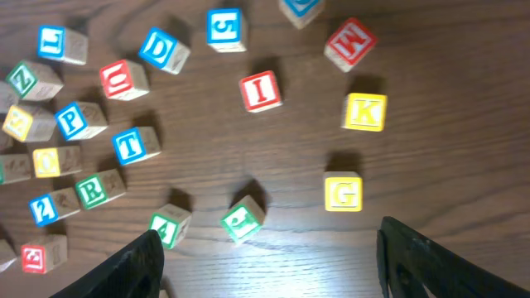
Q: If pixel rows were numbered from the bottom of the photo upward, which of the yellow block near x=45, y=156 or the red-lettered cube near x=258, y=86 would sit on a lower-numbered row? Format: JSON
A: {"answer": "the yellow block"}
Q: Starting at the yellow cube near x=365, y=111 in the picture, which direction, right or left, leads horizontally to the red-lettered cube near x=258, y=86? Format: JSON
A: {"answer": "left"}
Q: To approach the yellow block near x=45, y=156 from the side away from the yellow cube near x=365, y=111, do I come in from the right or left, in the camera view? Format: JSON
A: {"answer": "left"}
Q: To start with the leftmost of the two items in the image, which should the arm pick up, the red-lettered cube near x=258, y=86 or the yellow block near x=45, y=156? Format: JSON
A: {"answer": "the yellow block"}
